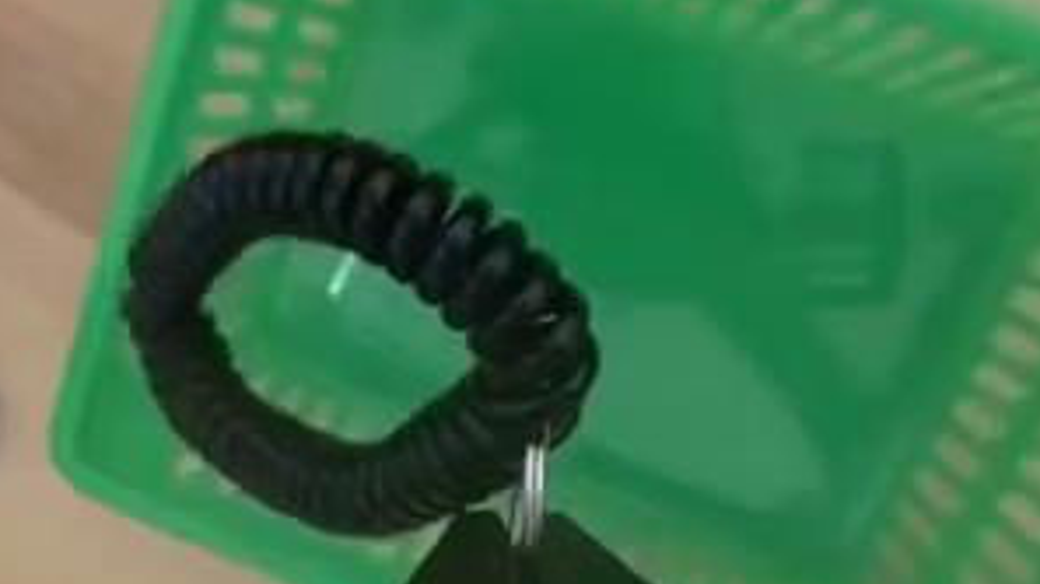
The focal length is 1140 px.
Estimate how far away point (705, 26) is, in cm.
19.5
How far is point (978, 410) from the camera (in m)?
0.197
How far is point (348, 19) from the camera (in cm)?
20.1
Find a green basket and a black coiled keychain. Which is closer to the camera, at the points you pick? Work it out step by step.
Green basket: at (943, 239), depth: about 20.0 cm
Black coiled keychain: at (313, 187), depth: about 10.6 cm
Compare the depths: 10.6 < 20.0
Closer: black coiled keychain
